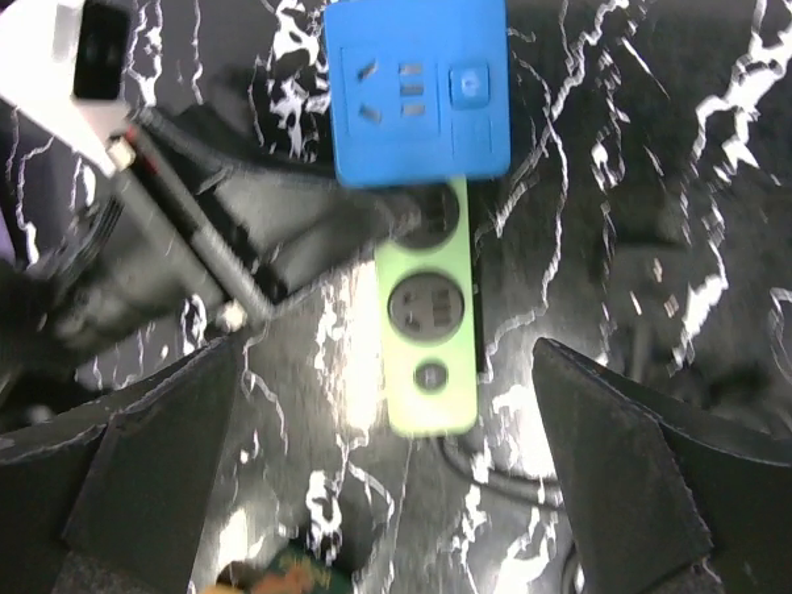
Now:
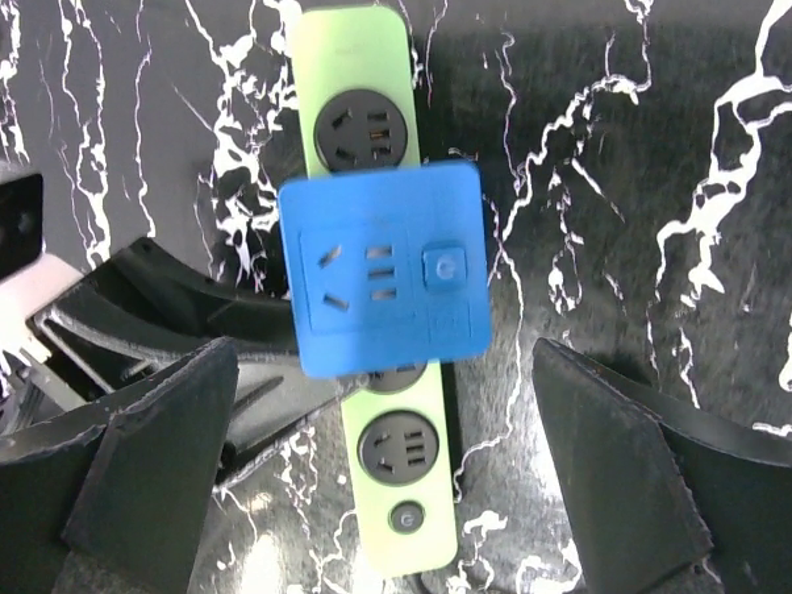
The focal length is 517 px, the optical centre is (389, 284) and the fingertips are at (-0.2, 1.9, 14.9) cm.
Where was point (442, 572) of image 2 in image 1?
[466, 444]
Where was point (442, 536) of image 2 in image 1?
[464, 401]
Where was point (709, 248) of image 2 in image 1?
[747, 124]
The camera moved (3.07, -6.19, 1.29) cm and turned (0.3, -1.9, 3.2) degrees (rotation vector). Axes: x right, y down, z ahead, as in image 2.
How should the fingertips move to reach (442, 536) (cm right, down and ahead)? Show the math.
Match in image 1: (464, 401)
Lens distortion: small
Corrected for the turn = (464, 401) rotated by (-0.3, 1.9, -3.2) degrees = (488, 400)
Shift in y = 400 - 536 = -136 px
Pixels from centre = 400 - 284 = 116 px
Depth = (focal length × move down - pixels from centre × move ahead) / shift = (517 × (-6.19) - 116 × 1.29) / (-136) = (-3200.23 - 149.64) / (-136) = -3349.87 / (-136) = 24.6 cm
Right of the camera = (x - centre x) × depth / focal length = (442 - 389) × 24.6 / 517 = 2.5 cm
Down from the camera = (y - centre y) × depth / focal length = (536 - 284) × 24.6 / 517 = 12.0 cm
From the fingertips = (right, down, depth) - fingertips = (2.5, 12.0, 24.6) - (-0.2, 1.9, 14.9) = (2.7, 10.1, 9.7) cm
Would the fingertips close on that exact spot? no
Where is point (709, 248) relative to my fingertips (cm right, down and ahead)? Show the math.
Match in image 1: (747, 124)
Lens distortion: small
Corrected for the turn = (747, 124) rotated by (-0.3, 1.9, -3.2) degrees = (763, 103)
Shift in y = 103 - 248 = -145 px
Pixels from centre = 103 - 284 = -181 px
Depth = (focal length × move down - pixels from centre × move ahead) / shift = (517 × (-6.19) - (-181) × 1.29) / (-145) = (-3200.23 - (-233.49)) / (-145) = -2966.74 / (-145) = 20.5 cm
Right of the camera ≈ 12.9 cm
Down from the camera ≈ -1.5 cm
From the fingertips = (right, down, depth) - fingertips = (12.9, -1.5, 20.5) - (-0.2, 1.9, 14.9) = (13.1, -3.4, 5.6) cm
Would the fingertips close on that exact spot? no
